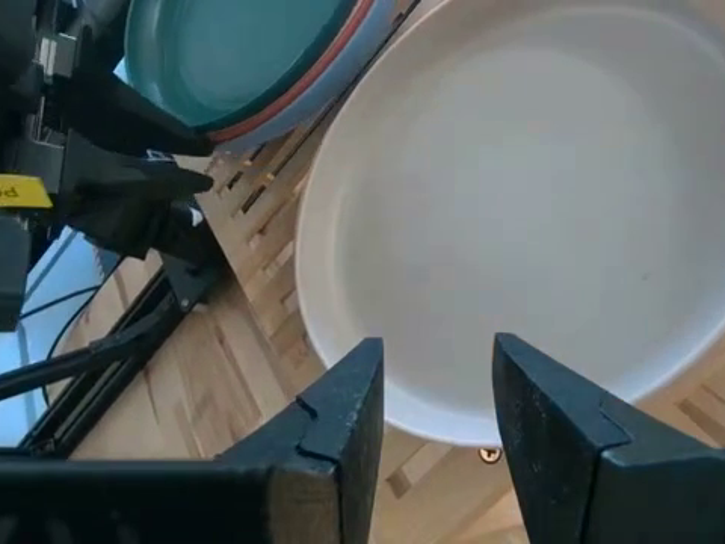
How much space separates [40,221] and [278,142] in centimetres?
13.7

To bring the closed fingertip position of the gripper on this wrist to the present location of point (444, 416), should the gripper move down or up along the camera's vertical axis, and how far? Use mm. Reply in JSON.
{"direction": "down", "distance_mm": 33}

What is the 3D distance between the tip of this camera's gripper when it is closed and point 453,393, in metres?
0.082

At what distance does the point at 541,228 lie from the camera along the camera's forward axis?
184 mm

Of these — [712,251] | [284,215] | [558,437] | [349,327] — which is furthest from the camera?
[284,215]

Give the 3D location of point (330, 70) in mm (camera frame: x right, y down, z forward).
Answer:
(-15, -98, 238)

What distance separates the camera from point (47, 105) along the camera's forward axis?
0.761 ft

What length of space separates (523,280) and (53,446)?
68.2 centimetres

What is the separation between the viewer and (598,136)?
17.6 centimetres

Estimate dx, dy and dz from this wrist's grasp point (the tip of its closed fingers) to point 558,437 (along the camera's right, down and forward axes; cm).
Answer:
(1.1, 0.5, -3.9)

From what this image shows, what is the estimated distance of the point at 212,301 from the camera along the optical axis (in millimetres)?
575

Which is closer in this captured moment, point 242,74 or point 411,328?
point 411,328

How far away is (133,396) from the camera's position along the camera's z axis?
607 millimetres

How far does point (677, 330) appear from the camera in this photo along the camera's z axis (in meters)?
0.140

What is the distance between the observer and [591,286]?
16.7 centimetres

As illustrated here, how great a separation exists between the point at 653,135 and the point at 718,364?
18.5cm

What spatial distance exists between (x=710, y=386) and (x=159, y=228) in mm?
484

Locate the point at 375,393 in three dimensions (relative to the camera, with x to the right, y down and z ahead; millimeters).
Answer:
(2, 20, 81)

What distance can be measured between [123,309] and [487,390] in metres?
0.626

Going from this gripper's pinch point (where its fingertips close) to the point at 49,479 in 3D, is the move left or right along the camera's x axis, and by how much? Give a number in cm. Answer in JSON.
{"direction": "left", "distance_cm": 3.9}

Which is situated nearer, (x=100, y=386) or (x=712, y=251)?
(x=712, y=251)

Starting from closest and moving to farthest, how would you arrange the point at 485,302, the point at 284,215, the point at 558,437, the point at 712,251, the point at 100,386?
the point at 558,437, the point at 712,251, the point at 485,302, the point at 284,215, the point at 100,386

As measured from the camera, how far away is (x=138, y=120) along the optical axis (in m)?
0.254

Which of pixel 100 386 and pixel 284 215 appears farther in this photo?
pixel 100 386

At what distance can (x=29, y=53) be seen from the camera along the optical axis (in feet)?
0.634

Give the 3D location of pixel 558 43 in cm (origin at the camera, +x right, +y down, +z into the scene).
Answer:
(7.8, -9.1, 18.9)

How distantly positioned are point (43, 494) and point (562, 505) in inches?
2.51
